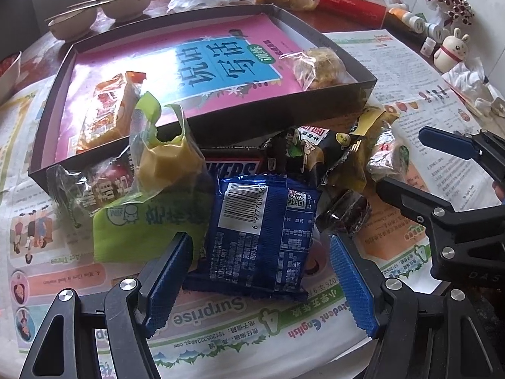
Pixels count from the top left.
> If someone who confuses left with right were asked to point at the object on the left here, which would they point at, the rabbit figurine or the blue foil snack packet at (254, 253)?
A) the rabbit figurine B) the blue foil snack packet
A
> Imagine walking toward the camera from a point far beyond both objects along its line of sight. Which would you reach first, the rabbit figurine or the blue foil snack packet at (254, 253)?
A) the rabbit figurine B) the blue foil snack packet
A
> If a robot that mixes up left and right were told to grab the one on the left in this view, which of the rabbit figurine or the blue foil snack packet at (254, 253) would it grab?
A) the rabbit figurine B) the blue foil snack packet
A
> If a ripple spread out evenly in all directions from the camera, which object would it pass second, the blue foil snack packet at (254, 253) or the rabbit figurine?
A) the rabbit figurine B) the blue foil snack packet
A
